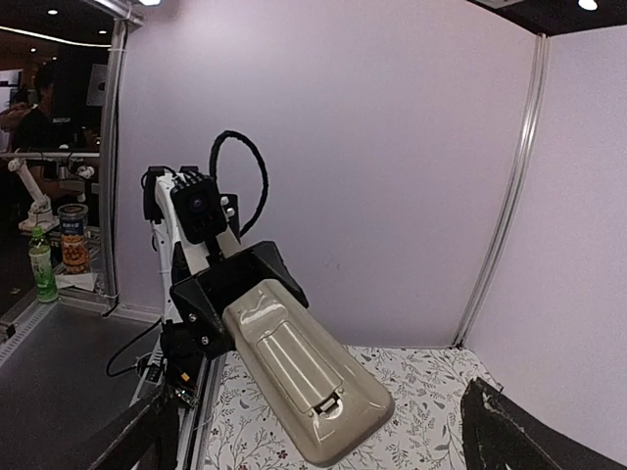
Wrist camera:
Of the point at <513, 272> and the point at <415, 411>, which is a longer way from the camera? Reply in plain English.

The point at <513, 272>, it's more distant.

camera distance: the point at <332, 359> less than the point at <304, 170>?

yep

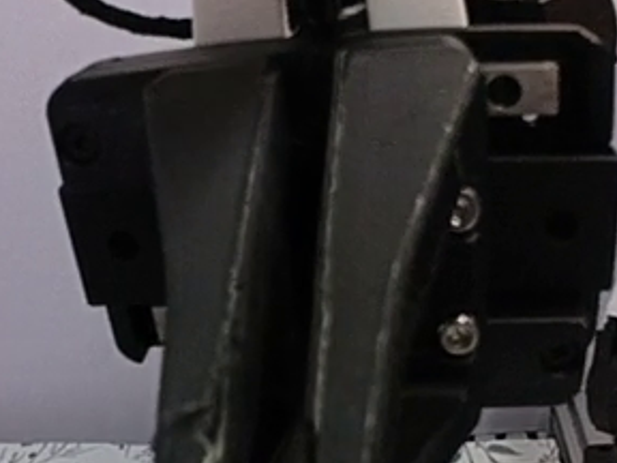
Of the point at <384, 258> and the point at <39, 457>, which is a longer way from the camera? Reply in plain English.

The point at <39, 457>, it's more distant.

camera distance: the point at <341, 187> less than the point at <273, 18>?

yep

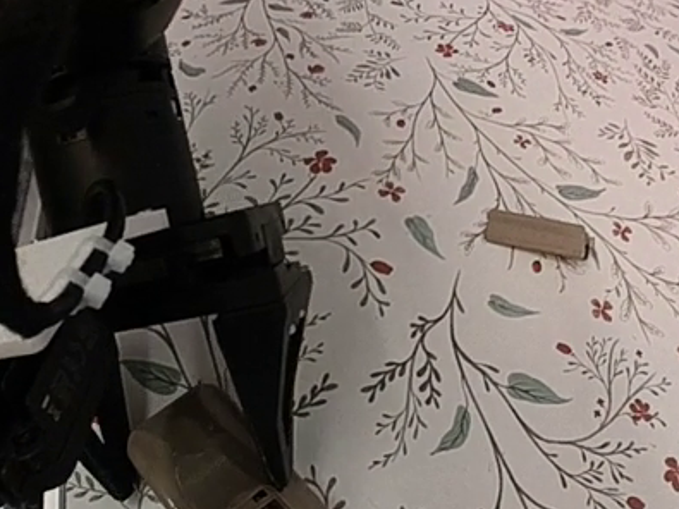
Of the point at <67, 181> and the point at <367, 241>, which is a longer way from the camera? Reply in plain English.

The point at <367, 241>, it's more distant.

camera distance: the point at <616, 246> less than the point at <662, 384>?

nope

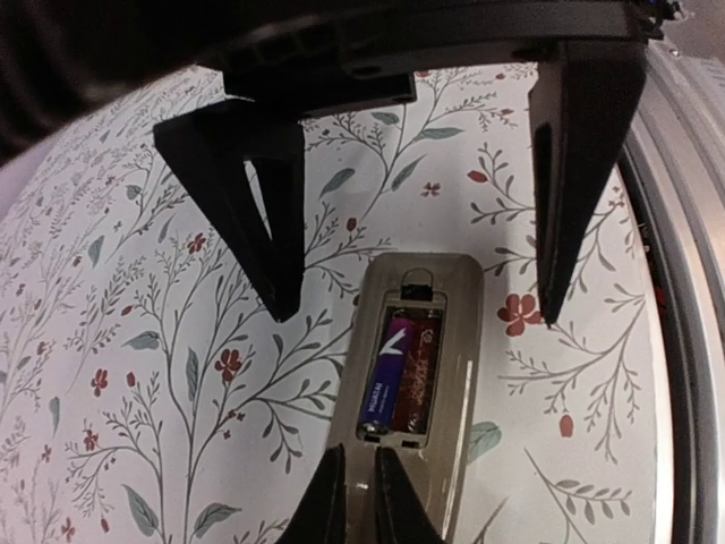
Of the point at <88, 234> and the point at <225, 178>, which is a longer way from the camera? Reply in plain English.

The point at <88, 234>, it's more distant.

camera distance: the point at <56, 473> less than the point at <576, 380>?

nope

